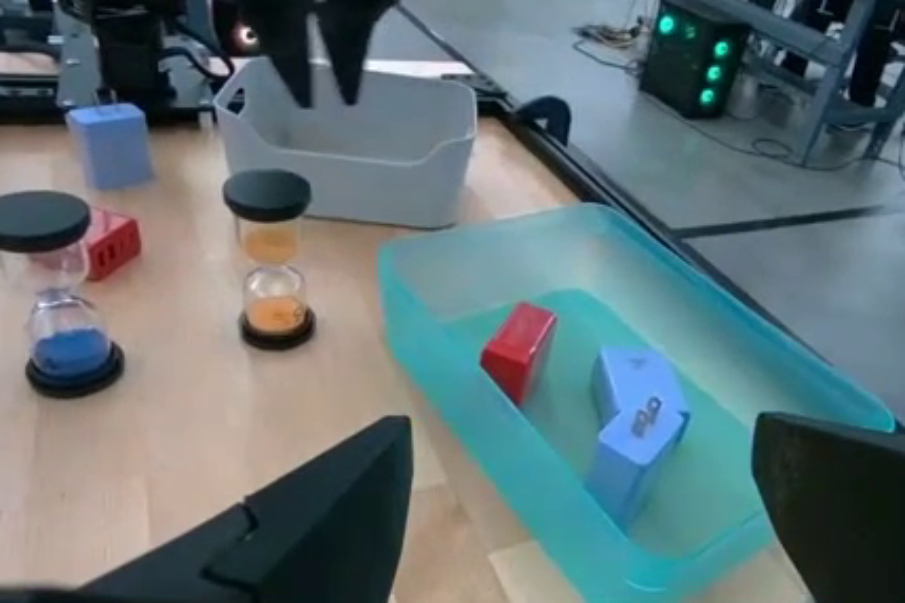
Looking at this frame, should the TCP go left to align with the blue-sand hourglass at (30, 224)? Write 1 for yes and 0 for no.
Answer: 1
What left-right shift would put the TCP in line with the red block at (517, 346)?
Answer: left 1.6 cm
How far to go forward till I'm level with the red block at (517, 346)?
Answer: 26.1 cm
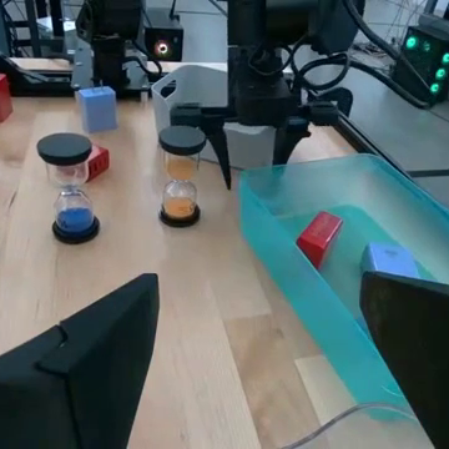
Looking at this frame, should the TCP go left to align with the orange-sand timer at (182, 139)? Write 1 for yes and 0 for no.
Answer: 1
What left-right shift would put the TCP in line with the red block at (318, 236)?
Answer: right 7.5 cm
How far to go forward till I'm level with the blue-sand timer at (66, 147)?
Answer: 25.9 cm
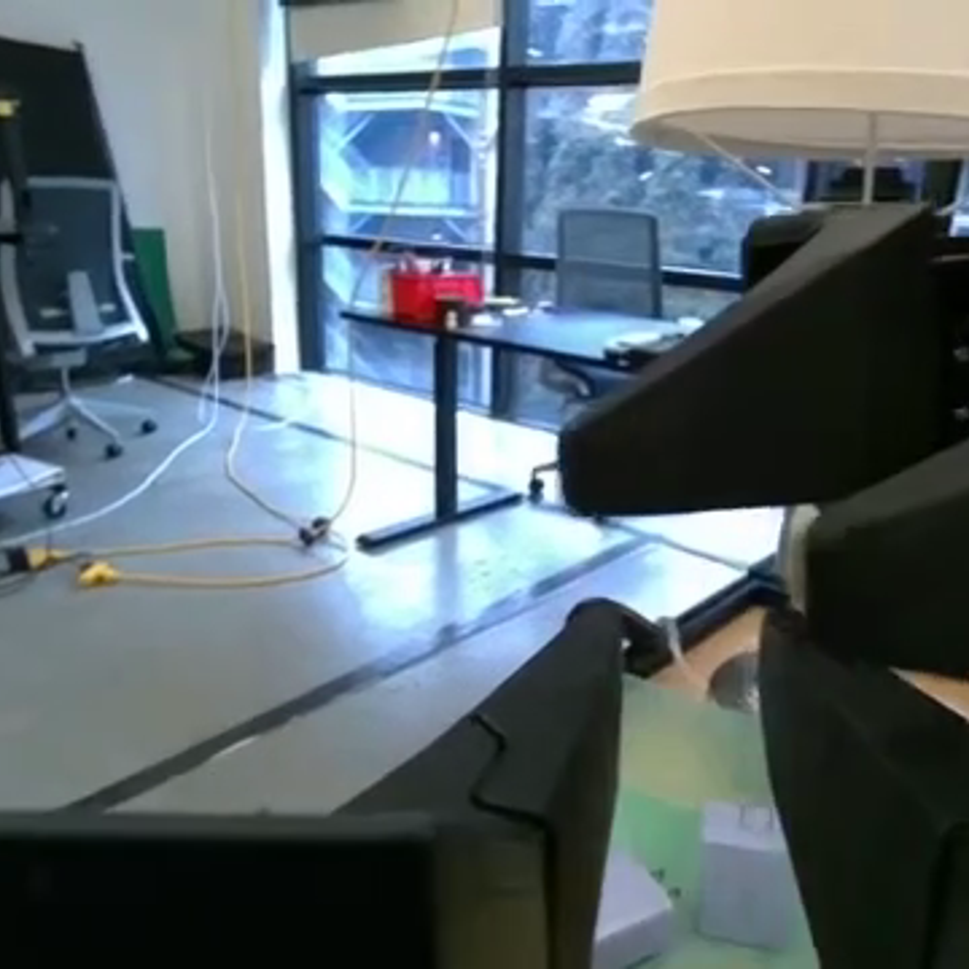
Looking at this frame, should the TCP go left to align with the white block at (749, 903)? Write 1 for yes and 0 for no.
Answer: 0
How far to go forward till I'm level with the white block at (749, 903)?
Answer: 21.1 cm
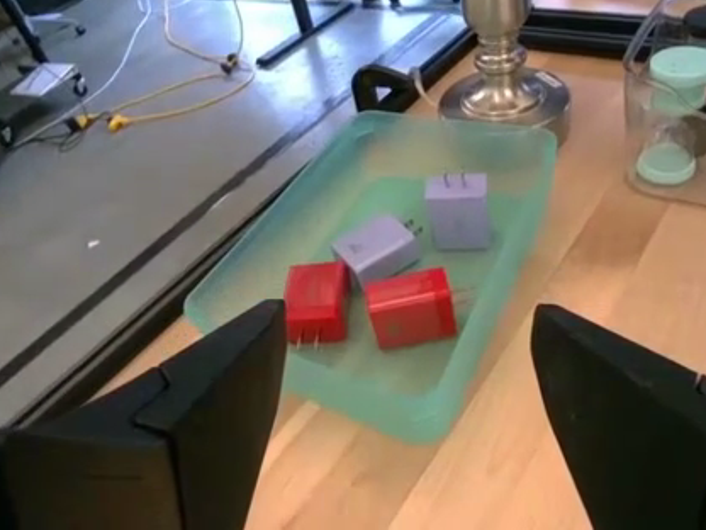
Looking at this frame, should the TCP go left to align with the lavender charger block at (459, 214)? Write 1 for yes and 0 for no.
Answer: 0
How far to go forward till I'm level with the lavender charger block at (459, 214)?
Answer: 29.9 cm
